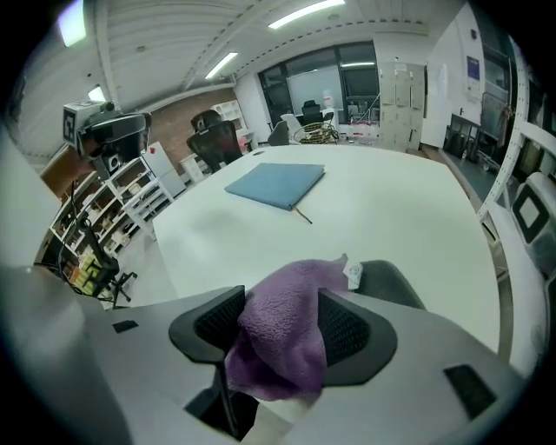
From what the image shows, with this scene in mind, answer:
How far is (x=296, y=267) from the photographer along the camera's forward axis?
10.2 centimetres

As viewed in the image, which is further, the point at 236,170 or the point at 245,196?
the point at 236,170

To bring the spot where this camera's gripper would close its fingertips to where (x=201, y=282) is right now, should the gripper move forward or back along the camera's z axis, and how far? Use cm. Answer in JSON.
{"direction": "forward", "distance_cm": 5.2}

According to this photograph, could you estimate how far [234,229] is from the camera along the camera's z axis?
219 mm

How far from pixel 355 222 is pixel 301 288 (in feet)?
0.42

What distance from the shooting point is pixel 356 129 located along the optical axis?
8.256 ft

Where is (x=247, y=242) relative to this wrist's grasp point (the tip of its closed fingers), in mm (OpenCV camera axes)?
(-42, -26, 85)

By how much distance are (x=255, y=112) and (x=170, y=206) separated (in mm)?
4939

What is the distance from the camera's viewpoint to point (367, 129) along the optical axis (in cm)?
233.8

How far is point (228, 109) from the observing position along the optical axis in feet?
10.95

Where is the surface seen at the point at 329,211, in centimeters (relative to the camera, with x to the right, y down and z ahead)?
(7.7, -1.9, 19.4)

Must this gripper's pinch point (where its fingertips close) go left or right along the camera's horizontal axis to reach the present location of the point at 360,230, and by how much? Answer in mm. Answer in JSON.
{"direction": "right", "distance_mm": 112}

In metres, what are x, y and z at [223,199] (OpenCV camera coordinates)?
(-0.140, -0.062, 0.310)

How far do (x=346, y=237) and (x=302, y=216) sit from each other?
72mm

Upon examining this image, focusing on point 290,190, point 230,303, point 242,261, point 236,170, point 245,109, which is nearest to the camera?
point 230,303

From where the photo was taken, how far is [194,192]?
42.0cm

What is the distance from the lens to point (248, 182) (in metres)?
0.32

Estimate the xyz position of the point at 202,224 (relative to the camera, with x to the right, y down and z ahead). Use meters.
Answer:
(-0.164, 0.001, 0.256)

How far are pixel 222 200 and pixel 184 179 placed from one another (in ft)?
14.21

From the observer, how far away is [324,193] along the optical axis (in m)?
0.23

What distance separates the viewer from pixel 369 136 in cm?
240.5

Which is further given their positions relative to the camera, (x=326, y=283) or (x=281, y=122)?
(x=281, y=122)

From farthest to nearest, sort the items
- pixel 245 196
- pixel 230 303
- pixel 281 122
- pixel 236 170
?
pixel 281 122 → pixel 236 170 → pixel 245 196 → pixel 230 303

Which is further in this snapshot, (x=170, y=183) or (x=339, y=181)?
(x=170, y=183)

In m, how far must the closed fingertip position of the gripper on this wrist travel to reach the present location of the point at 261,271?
0.05

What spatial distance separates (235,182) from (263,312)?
0.33 meters

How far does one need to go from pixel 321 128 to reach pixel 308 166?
74.31 inches
